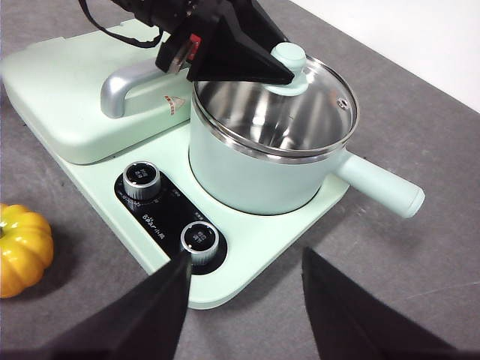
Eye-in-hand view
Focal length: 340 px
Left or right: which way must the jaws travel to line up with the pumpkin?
Left.
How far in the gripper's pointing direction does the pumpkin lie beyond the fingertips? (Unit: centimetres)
About 14.7 centimetres.
